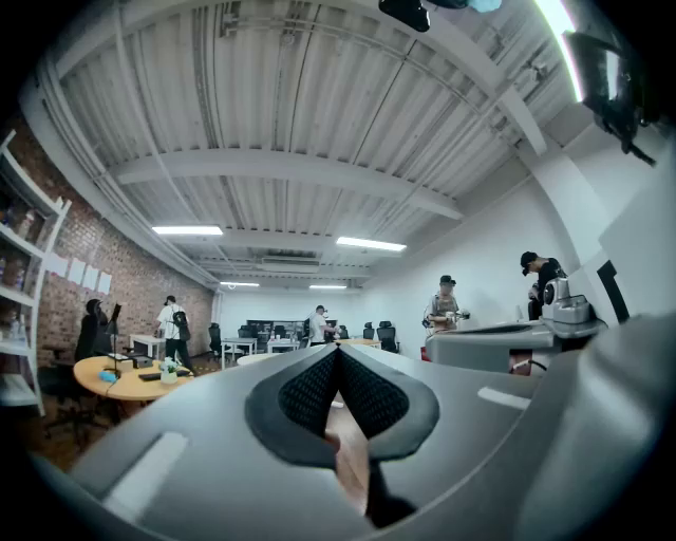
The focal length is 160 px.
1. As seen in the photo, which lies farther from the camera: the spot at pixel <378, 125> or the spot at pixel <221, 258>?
The spot at pixel <221, 258>.
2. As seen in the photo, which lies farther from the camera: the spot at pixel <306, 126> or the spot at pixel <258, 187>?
The spot at pixel <258, 187>.
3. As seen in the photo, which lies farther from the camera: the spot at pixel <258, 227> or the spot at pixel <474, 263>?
The spot at pixel <258, 227>.
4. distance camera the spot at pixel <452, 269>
2.61 m.
